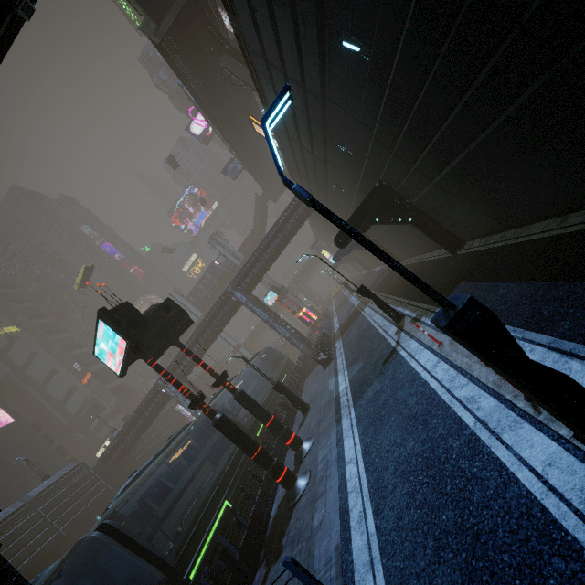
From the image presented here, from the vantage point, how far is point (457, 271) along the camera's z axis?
11.9 m

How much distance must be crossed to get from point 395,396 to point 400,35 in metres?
9.52

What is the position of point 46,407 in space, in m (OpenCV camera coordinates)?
(-55.11, 25.66, 65.44)

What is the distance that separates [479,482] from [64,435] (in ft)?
282

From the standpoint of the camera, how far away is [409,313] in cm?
1352

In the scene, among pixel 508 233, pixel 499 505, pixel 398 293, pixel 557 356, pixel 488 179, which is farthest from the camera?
pixel 398 293

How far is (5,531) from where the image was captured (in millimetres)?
25625

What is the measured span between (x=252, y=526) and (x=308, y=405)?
7812mm

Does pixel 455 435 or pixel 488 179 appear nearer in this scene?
pixel 455 435

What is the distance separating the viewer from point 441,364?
8094 mm

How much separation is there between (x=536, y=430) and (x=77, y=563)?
12718 mm

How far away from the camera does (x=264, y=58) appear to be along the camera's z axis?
37.4 feet

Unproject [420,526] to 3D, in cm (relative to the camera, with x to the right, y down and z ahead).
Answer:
(219, 400, 502)

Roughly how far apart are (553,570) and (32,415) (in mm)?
91342

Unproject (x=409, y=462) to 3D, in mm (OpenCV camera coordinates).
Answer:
(2552, 3704, 6355)

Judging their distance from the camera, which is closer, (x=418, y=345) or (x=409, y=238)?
(x=418, y=345)

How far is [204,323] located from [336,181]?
885 inches

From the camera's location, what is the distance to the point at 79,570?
888 centimetres

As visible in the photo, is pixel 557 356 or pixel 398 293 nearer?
pixel 557 356

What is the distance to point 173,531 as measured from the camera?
12312 millimetres

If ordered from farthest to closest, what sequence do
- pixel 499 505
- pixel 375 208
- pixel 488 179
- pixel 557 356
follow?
1. pixel 375 208
2. pixel 488 179
3. pixel 557 356
4. pixel 499 505

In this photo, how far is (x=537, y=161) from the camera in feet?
23.4

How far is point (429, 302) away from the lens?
12297 mm
